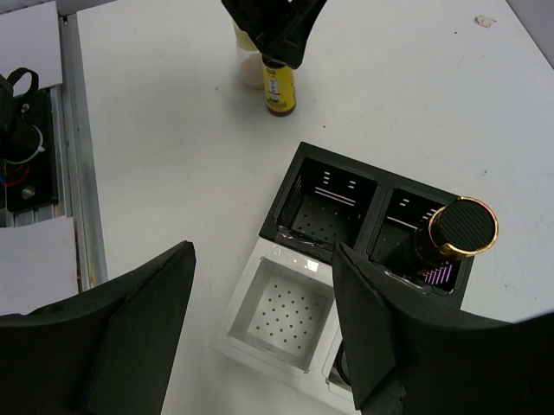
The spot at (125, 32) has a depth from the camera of 58.4cm.
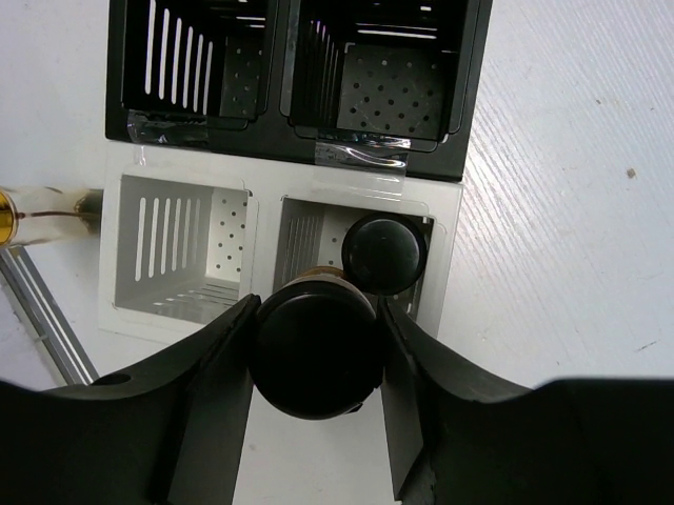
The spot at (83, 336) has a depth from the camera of 39.7cm.
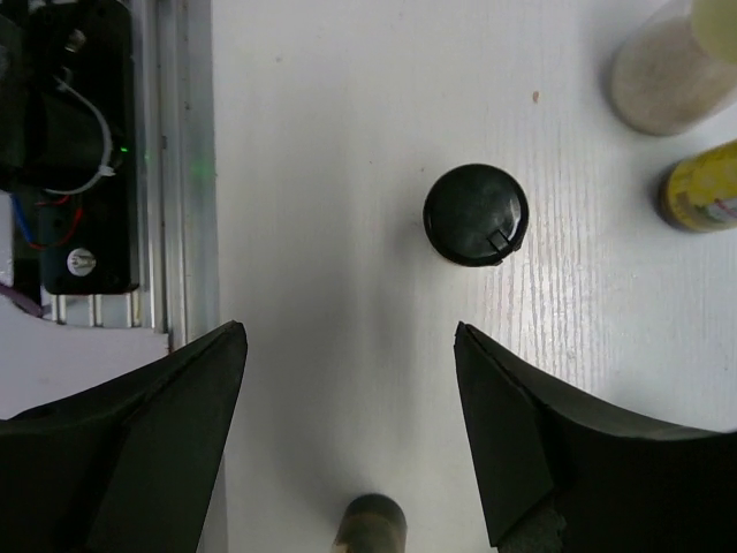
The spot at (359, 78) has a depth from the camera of 28.6cm.
